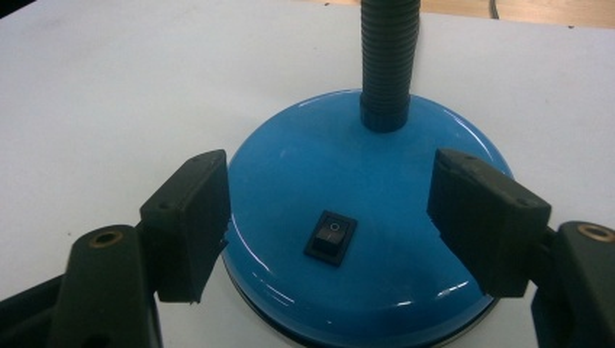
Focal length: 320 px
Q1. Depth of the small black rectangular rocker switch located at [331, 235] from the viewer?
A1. 12.6 cm

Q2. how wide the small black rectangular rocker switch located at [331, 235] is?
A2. 1.5 cm

